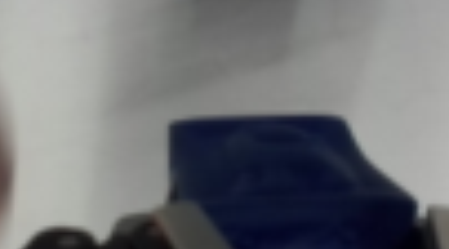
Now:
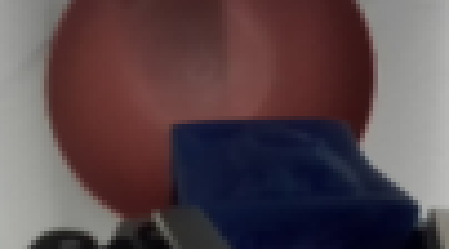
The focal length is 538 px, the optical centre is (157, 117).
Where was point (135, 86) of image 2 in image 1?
out of view
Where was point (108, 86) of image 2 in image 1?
out of view
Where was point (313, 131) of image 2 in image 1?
on the gripper
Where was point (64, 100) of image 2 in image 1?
out of view
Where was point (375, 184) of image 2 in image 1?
on the gripper
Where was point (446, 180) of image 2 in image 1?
out of view
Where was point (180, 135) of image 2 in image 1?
on the gripper
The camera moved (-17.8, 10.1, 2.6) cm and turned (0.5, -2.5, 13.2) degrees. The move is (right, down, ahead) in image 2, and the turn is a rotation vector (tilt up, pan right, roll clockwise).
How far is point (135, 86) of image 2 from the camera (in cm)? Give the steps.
Same point in image 1: out of view, so can't triangulate
Estimated depth ~ 33.9 cm
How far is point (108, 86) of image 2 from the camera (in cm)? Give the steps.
Same point in image 1: out of view, so can't triangulate
Estimated depth ~ 32.9 cm
